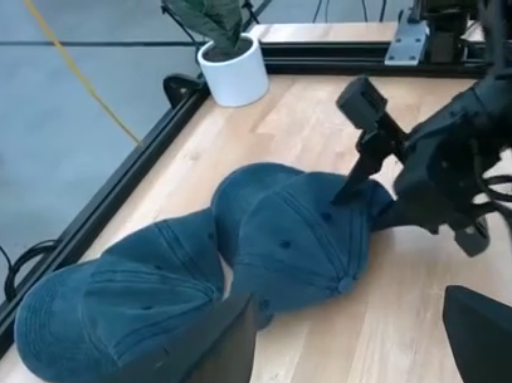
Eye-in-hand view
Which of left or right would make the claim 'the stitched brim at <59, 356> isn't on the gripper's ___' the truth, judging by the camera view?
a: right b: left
a: right
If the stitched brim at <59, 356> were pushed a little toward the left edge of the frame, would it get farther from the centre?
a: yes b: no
a: yes
